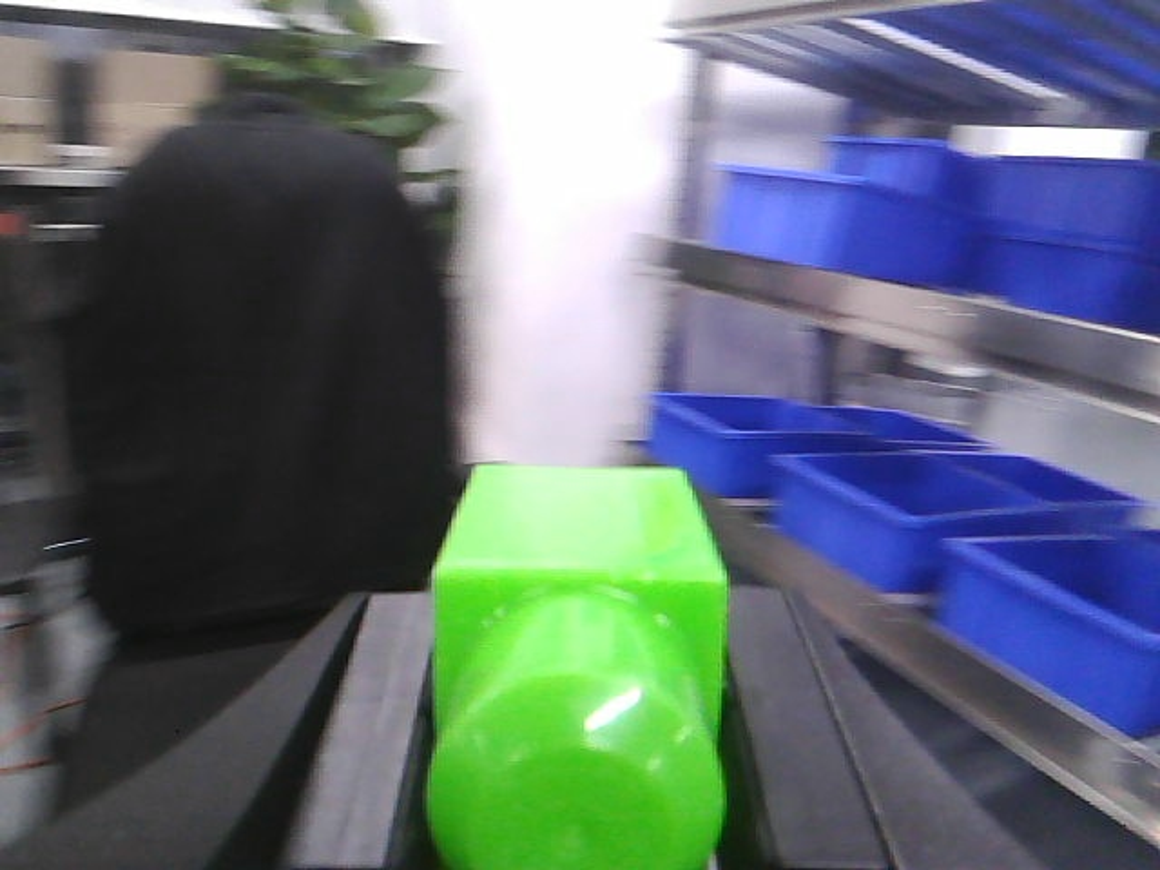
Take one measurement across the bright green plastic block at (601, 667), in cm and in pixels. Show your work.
Real span ≈ 3.0 cm
Edges: (433, 666), (727, 669)
Span in pixels = √((727 - 433)² + (669 - 666)²) = 294 px
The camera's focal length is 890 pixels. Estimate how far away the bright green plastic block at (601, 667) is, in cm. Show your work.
Distance = focal length × real span / span in pixels = 890 × 3.0 / 294 = 9.1 cm
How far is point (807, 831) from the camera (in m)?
0.070
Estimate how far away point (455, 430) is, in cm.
145.0
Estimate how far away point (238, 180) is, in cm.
104.4
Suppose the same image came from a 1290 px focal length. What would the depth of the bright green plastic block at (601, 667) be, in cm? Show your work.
Distance = focal length × real span / span in pixels = 1290 × 3.0 / 294 = 13.2 cm
